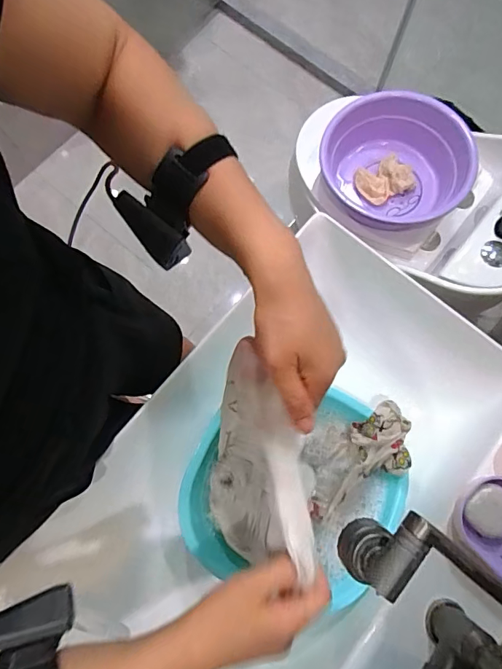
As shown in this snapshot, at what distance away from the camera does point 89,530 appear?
0.633m

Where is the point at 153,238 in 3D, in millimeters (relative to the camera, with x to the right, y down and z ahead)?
(-79, -79, 370)

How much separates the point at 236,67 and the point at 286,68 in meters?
0.182

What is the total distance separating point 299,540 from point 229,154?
321 mm

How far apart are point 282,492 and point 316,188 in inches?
31.37

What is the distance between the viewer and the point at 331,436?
0.639m

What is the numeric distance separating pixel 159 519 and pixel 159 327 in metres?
0.284

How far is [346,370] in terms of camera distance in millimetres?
746

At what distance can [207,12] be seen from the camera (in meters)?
1.535

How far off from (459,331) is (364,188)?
524 mm

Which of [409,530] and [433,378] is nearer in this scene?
[409,530]

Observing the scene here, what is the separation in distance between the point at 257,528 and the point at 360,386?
13.42 inches

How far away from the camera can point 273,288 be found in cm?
34.8

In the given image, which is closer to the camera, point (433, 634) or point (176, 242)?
point (176, 242)

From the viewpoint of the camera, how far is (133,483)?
63.5cm

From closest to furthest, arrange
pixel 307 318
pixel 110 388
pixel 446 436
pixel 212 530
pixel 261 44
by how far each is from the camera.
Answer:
pixel 307 318
pixel 110 388
pixel 212 530
pixel 446 436
pixel 261 44

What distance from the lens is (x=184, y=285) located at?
1.472 metres

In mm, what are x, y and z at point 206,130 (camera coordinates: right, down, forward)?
(-34, -157, 345)

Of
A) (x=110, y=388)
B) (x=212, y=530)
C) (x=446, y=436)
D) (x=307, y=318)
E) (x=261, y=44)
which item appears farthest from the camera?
(x=261, y=44)

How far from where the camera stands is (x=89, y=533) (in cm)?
63.2

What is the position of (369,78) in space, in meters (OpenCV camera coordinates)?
(0.410, -0.890, 1.548)

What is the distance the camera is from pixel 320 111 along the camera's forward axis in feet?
3.621

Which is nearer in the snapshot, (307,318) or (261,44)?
(307,318)
